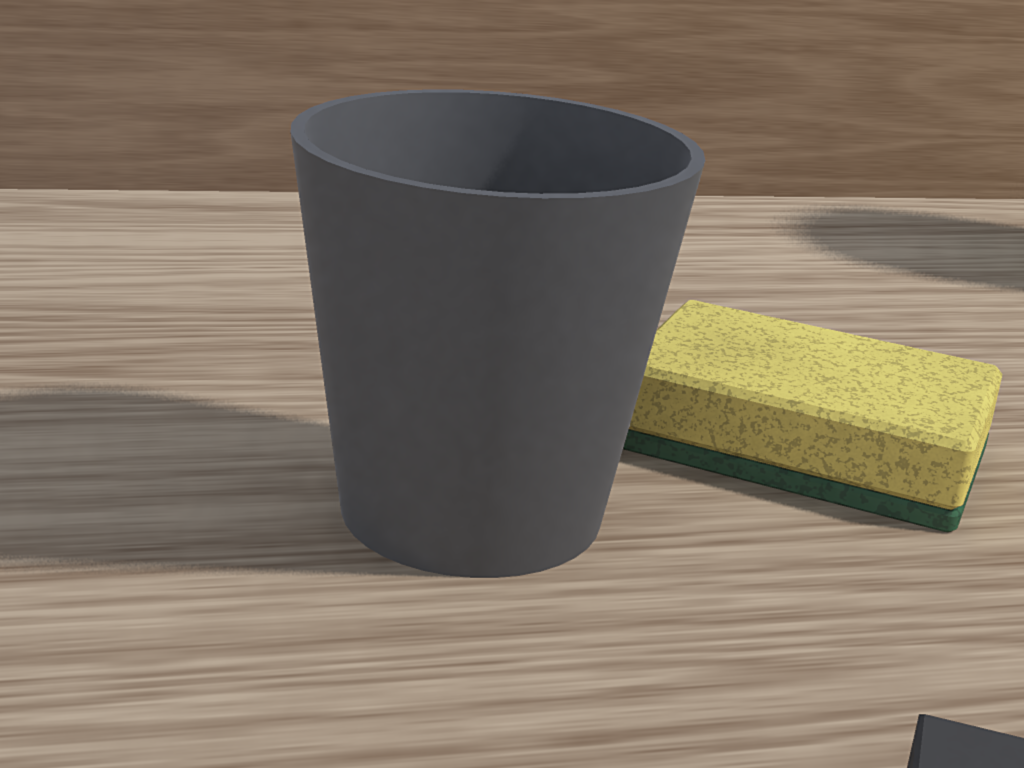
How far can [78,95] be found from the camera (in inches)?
32.29

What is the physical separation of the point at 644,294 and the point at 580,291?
2.0cm

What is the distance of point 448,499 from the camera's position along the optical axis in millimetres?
325

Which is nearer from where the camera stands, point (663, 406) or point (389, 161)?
point (389, 161)

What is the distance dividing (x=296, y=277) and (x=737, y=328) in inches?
6.41

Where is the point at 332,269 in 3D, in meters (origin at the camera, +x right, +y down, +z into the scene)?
(-0.038, -0.024, 0.313)

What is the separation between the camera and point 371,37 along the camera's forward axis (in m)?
0.84

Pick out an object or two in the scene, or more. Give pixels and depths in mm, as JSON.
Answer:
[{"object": "sponge", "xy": [816, 412], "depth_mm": 376}]

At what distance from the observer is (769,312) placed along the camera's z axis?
0.51 meters

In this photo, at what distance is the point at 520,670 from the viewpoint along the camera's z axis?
304 millimetres

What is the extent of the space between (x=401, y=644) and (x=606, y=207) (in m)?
0.10

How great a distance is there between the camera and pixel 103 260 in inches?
20.01

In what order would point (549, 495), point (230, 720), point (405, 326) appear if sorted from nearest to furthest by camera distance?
point (230, 720)
point (405, 326)
point (549, 495)

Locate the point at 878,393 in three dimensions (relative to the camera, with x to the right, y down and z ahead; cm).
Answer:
(9.6, 0.2, 38.8)

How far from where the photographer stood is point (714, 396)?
15.18 inches

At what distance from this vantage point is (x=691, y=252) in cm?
56.6

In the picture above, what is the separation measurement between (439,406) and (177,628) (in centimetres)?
7.1

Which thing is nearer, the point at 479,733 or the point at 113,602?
the point at 479,733
